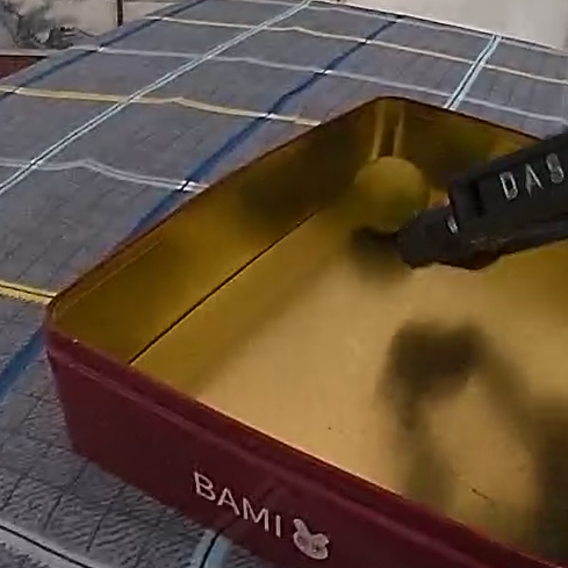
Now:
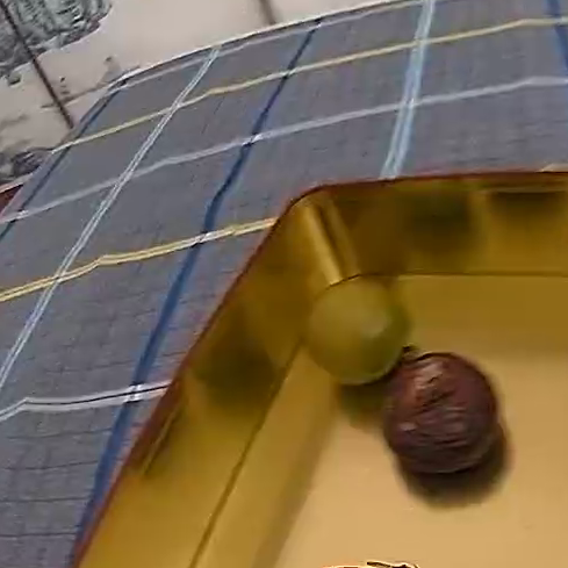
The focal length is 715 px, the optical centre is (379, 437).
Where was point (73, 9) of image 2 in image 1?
out of view
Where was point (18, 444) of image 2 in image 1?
[70, 185]
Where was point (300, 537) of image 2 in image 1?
[303, 301]
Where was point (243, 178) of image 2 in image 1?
[310, 92]
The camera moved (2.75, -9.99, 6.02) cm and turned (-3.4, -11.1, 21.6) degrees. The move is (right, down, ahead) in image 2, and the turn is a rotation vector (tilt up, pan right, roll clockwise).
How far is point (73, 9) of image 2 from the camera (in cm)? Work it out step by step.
Same point in image 1: out of view, so can't triangulate
Depth by eye: about 107.2 cm
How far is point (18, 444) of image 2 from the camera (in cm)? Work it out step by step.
Same point in image 1: (70, 185)
Lens distortion: too large to triangulate
Depth by eye: about 30.2 cm
